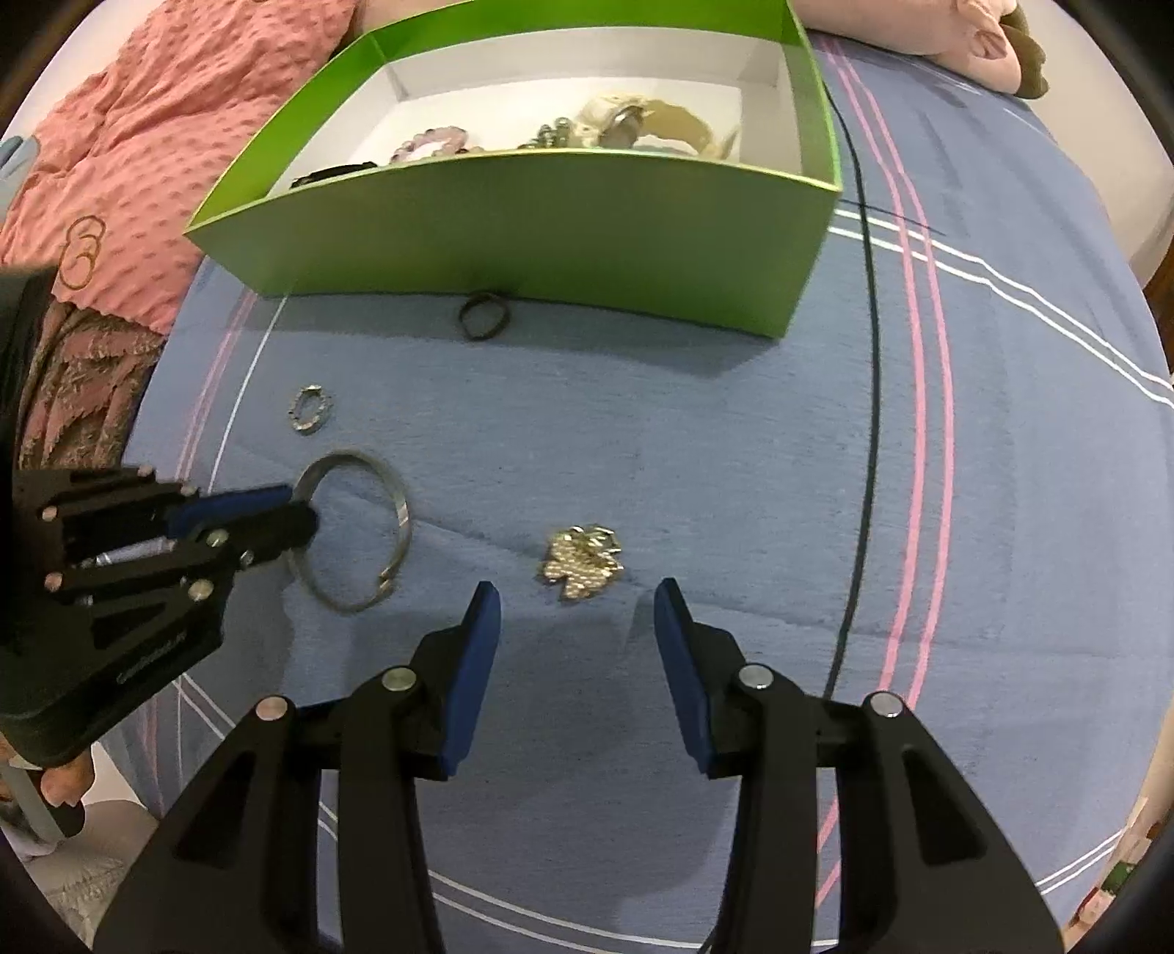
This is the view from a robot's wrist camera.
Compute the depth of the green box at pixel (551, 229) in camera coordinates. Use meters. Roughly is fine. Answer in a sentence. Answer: Measured from the camera, the green box at pixel (551, 229) is 0.12 meters away.
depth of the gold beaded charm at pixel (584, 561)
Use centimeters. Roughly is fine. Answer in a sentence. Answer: The range from the camera to the gold beaded charm at pixel (584, 561) is 14 centimeters.
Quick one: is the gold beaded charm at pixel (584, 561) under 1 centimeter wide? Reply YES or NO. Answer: NO.
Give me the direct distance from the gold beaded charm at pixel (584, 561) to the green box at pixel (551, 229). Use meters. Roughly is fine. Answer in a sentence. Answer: From the gold beaded charm at pixel (584, 561) to the green box at pixel (551, 229) it is 0.10 meters.
